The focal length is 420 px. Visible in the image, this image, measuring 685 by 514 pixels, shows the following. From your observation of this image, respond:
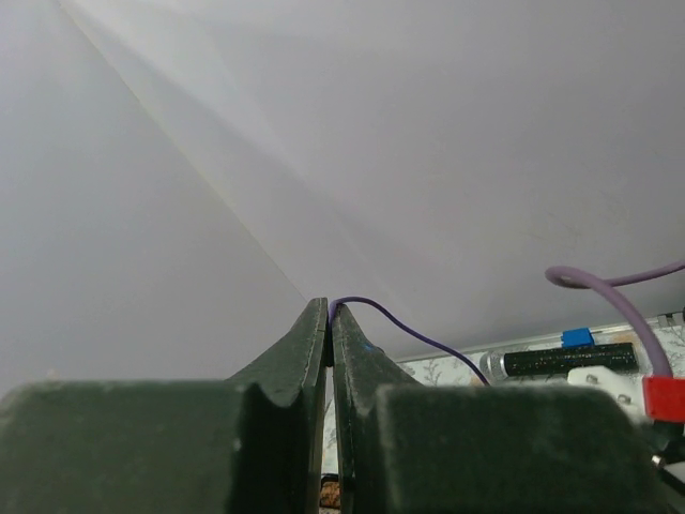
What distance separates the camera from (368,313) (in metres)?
0.929

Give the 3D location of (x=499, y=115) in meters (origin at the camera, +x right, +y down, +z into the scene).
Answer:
(0.221, -0.195, 0.559)

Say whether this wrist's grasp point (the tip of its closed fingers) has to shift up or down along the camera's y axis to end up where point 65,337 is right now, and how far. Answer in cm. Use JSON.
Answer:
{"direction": "down", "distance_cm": 9.0}

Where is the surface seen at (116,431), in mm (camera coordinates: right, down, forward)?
(-16, 13, 31)

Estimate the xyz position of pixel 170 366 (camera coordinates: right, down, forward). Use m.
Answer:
(-0.271, 0.176, 0.694)

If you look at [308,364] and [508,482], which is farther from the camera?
[308,364]

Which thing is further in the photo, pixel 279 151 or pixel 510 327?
pixel 510 327

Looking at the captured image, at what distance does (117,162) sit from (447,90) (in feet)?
1.796

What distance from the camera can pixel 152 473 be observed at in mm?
30

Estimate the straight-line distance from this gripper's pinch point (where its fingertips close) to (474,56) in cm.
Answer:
49.6

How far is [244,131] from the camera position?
0.731 m

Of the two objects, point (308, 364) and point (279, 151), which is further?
point (279, 151)

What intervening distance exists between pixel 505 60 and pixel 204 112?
494 millimetres

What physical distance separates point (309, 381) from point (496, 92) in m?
0.565

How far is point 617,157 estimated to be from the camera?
1.778 ft

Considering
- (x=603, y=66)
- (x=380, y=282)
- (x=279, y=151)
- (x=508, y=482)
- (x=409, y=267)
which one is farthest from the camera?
(x=380, y=282)

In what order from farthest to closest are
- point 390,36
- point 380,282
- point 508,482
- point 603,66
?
1. point 380,282
2. point 390,36
3. point 603,66
4. point 508,482

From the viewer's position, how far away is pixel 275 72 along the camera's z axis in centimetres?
63.5

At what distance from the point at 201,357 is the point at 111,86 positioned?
0.508 metres

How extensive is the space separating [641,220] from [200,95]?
71.2 centimetres

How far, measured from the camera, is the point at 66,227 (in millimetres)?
623

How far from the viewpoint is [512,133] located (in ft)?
1.863

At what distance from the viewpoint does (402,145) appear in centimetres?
63.8

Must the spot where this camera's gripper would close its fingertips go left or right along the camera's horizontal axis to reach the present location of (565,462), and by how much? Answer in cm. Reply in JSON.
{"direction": "right", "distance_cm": 1.8}

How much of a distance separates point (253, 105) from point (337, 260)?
13.19 inches

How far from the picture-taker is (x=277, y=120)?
69.2 cm

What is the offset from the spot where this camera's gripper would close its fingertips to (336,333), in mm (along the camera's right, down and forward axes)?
(2, 1, -40)
